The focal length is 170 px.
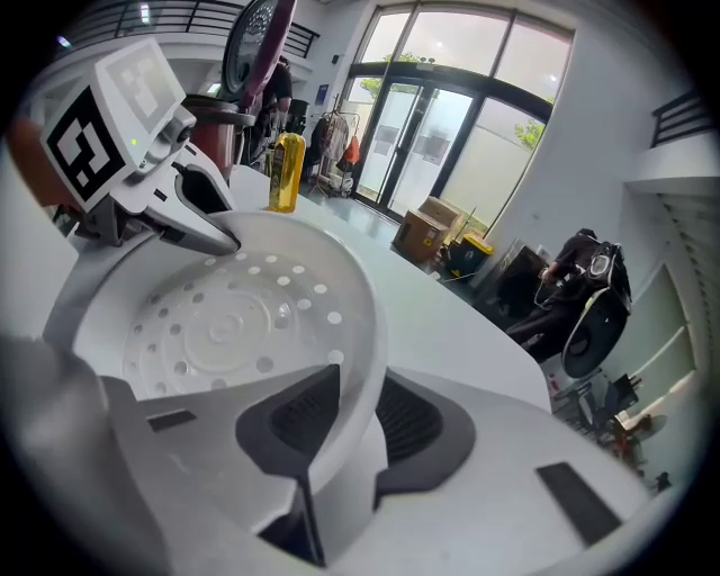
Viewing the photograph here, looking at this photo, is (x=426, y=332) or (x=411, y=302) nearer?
(x=426, y=332)

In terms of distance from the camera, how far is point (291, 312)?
123 millimetres

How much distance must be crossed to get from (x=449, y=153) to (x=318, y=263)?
2.89 meters

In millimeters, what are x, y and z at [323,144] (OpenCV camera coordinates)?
(-671, -2485, 2498)

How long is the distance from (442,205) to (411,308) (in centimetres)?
223.5

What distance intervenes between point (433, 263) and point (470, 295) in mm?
606

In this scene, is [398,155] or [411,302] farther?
[398,155]

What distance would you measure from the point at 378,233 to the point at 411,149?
154.1cm

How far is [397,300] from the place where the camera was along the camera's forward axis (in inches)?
8.56

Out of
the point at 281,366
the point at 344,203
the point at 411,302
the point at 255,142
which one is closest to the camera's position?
the point at 281,366

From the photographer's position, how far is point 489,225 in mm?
1983

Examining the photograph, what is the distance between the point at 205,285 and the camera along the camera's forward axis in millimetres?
116

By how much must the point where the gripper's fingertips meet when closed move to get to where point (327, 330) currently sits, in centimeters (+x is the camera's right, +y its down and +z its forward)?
(-1.6, -2.0, 0.9)

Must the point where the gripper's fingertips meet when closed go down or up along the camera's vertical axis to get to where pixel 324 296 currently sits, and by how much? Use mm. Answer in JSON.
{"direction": "up", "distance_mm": 43}

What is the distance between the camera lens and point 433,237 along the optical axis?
1788 mm

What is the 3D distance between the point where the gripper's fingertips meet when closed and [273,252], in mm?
111

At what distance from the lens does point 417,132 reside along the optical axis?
2039mm

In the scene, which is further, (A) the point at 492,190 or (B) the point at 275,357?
(A) the point at 492,190

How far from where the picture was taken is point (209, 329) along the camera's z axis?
0.11 metres

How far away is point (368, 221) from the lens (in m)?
2.56

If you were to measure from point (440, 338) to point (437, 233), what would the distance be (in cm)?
185.2

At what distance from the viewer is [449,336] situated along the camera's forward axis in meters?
0.19

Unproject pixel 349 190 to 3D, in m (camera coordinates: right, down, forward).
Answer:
(-0.227, -1.804, 3.053)

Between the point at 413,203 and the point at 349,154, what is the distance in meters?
1.34

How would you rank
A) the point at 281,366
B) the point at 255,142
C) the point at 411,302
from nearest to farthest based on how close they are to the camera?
the point at 281,366 < the point at 411,302 < the point at 255,142

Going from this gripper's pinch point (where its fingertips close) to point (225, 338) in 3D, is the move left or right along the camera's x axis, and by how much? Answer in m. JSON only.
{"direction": "left", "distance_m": 0.097}

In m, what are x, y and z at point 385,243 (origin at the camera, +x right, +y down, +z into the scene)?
(0.310, -0.509, 2.120)
